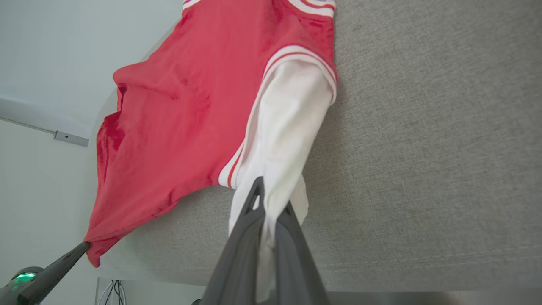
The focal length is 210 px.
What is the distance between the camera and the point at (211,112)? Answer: 23.3cm from the camera.
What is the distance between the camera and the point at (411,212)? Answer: 12.8cm from the camera.
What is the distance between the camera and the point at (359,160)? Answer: 14.7cm from the camera.
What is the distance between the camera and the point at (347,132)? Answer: 15.3cm from the camera.
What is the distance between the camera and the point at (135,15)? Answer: 63.6cm from the camera.
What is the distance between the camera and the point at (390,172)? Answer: 13.6cm from the camera.
